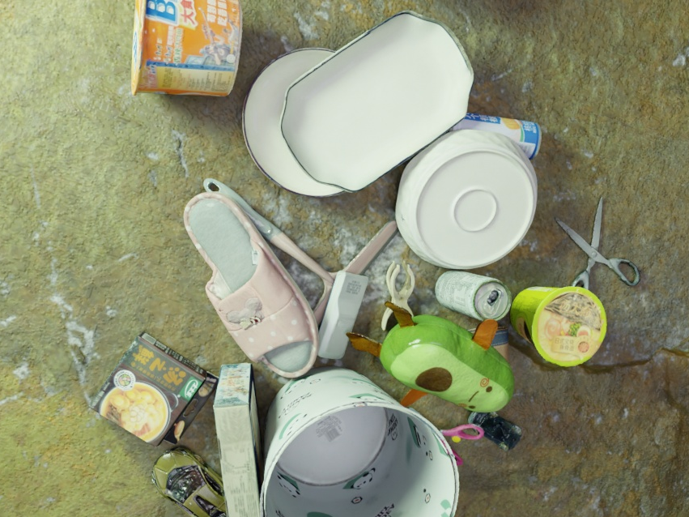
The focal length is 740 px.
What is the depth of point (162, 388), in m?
0.959
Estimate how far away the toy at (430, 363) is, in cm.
100.6
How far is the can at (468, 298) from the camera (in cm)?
102.1
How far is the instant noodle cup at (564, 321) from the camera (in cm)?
107.4
